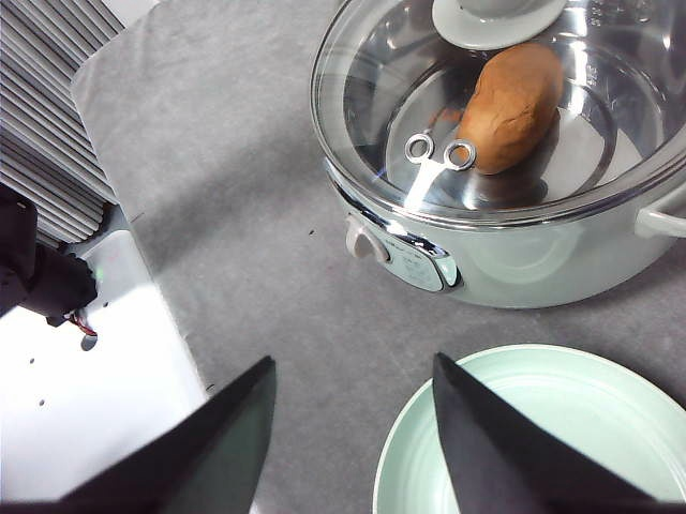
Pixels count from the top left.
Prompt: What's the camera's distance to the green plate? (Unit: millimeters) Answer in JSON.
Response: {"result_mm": 301}

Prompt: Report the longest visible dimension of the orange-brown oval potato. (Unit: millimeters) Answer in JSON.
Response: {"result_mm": 89}

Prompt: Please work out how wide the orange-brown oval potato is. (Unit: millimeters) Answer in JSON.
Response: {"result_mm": 54}

